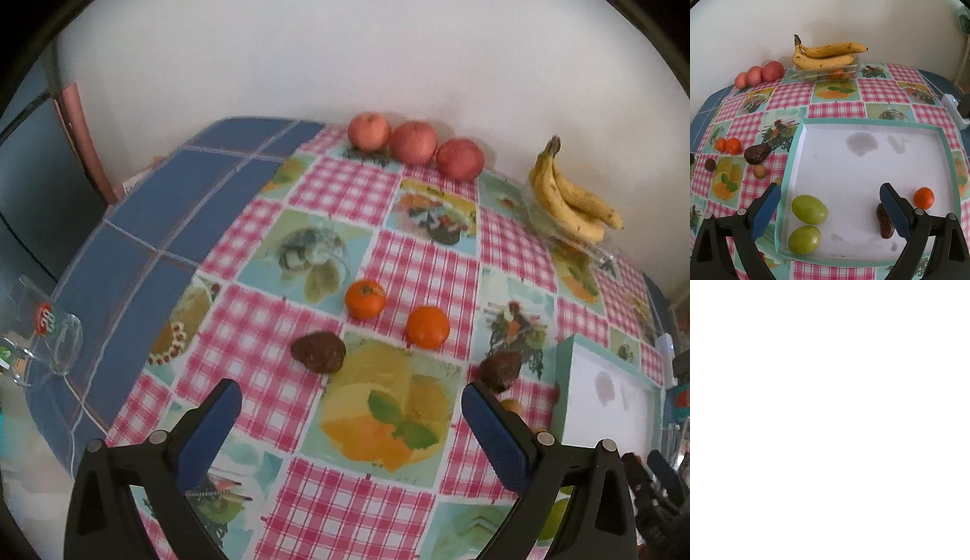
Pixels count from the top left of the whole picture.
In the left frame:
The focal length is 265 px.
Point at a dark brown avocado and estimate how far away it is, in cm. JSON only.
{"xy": [317, 351], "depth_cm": 19.8}
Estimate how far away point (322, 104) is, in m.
0.41
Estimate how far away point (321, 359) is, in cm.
19.7
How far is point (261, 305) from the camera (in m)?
0.24
